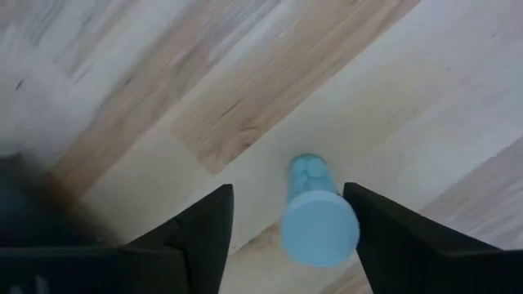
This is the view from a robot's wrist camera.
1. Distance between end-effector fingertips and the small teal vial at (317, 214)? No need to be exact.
2 cm.
